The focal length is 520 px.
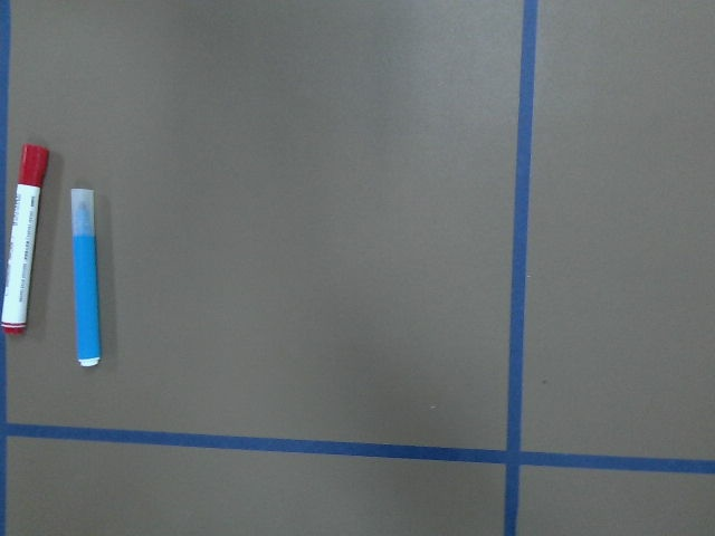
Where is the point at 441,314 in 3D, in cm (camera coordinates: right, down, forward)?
(6.2, 3.6, 38.0)

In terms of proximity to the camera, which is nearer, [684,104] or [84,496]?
[684,104]

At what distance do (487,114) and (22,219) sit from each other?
0.355 metres

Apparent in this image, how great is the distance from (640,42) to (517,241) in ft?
0.554

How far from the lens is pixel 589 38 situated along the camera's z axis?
37.4cm

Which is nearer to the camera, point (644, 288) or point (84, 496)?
point (644, 288)

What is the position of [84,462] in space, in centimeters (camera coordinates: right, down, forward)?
(-21.1, 15.2, 39.7)

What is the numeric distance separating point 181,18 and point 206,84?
0.054 meters

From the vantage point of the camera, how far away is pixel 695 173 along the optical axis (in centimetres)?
36.9

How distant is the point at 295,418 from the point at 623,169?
0.302 meters

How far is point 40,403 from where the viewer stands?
1.310 ft

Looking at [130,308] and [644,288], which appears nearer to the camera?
[644,288]

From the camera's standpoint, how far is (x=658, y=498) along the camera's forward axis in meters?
0.370

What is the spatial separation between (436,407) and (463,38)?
0.893ft

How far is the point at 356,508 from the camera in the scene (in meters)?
0.384

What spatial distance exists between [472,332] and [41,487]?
0.353 m

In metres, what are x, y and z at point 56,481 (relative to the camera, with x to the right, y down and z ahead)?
(-0.234, 0.168, 0.398)

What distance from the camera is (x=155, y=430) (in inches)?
15.50

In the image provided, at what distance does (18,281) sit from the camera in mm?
387

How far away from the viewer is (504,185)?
37.7cm

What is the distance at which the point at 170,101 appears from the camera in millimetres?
392
